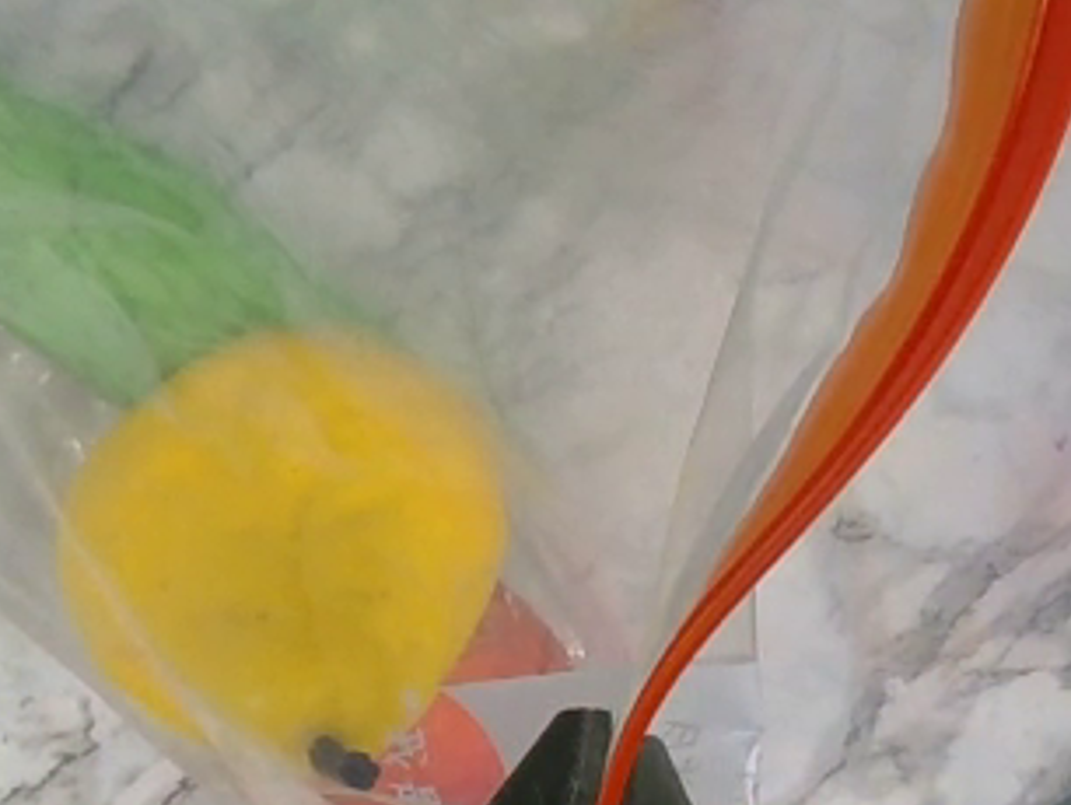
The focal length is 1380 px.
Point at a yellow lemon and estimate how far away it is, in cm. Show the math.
Location: (281, 533)
Edges: (186, 730), (378, 345)
Apparent span = √((378 - 186)² + (730 - 345)²) = 430 px
Real span ≈ 9.3 cm
Depth = focal length × real span / apparent span = 1380 × 9.3 / 430 = 29.8 cm
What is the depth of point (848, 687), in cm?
38.0
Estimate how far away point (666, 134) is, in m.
0.313
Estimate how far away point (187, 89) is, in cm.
27.1
